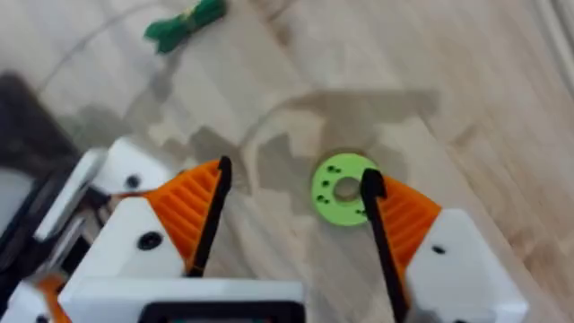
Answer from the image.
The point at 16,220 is 0.199 metres above the table.
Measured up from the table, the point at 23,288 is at 0.183 metres.
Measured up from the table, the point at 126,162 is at 0.172 metres.
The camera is 0.403 metres above the table.
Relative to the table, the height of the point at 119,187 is 0.174 metres.
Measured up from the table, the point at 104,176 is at 0.177 metres.
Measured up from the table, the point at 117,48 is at 0.000 metres.
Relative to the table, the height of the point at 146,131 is 0.000 metres.
